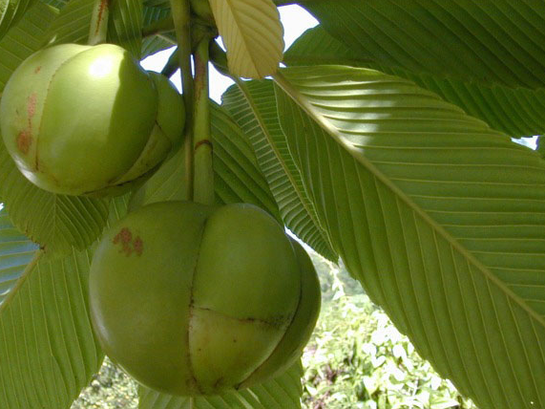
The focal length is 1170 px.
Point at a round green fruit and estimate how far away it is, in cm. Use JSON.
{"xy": [202, 297], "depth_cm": 49.1}
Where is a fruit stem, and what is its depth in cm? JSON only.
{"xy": [202, 126], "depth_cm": 55.5}
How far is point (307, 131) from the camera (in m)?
0.606
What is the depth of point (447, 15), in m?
0.634
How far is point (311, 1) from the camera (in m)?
0.666
